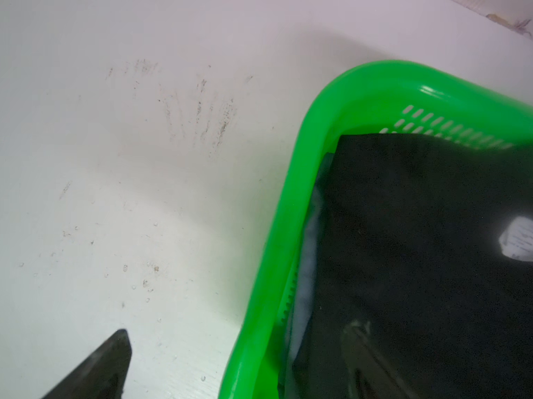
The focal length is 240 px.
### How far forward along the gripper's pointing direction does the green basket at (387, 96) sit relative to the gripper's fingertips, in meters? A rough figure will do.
0.10 m

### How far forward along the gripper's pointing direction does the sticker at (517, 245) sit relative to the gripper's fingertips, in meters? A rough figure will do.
0.09 m

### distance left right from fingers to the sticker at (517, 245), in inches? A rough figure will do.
Right 9 in

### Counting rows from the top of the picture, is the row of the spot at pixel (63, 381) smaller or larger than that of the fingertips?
Larger

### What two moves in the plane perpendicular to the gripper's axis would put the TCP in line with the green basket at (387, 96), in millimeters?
Right 95 mm and up 79 mm

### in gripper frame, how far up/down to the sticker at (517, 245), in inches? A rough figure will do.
Down 1 in

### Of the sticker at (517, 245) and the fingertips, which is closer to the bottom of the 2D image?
The fingertips

